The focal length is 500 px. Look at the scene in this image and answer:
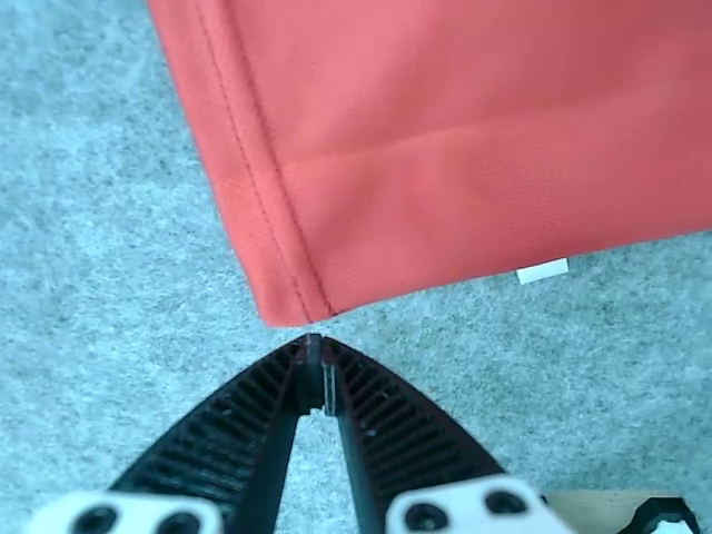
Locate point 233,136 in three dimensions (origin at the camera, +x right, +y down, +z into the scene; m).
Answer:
(-0.028, -0.033, 0.131)

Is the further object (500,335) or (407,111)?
(500,335)

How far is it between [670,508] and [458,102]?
179mm

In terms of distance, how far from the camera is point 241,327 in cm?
15.6

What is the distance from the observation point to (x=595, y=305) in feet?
0.509

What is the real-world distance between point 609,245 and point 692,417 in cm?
8.0

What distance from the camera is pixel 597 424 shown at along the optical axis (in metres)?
0.175

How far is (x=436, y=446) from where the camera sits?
0.088 m

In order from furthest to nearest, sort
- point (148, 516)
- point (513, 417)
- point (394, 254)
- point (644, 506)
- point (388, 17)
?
point (644, 506) > point (513, 417) > point (394, 254) > point (388, 17) > point (148, 516)

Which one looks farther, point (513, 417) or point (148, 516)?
point (513, 417)

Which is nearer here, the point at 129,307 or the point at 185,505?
the point at 185,505

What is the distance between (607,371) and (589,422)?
21 mm

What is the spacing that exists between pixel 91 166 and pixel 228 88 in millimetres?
43

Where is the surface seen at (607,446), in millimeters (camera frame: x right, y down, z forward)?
(93, 65, 180)

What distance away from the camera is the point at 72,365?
0.529 feet

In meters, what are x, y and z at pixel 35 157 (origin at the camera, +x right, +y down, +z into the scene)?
(-0.081, -0.028, 0.134)

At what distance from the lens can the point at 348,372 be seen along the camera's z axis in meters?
0.113

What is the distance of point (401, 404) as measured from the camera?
10.0 centimetres

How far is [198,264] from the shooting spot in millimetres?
147

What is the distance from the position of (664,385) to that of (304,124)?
145mm

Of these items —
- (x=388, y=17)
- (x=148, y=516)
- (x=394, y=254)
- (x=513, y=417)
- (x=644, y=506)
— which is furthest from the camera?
(x=644, y=506)

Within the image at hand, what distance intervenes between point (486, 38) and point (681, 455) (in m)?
0.163

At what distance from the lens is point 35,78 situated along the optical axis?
0.126m
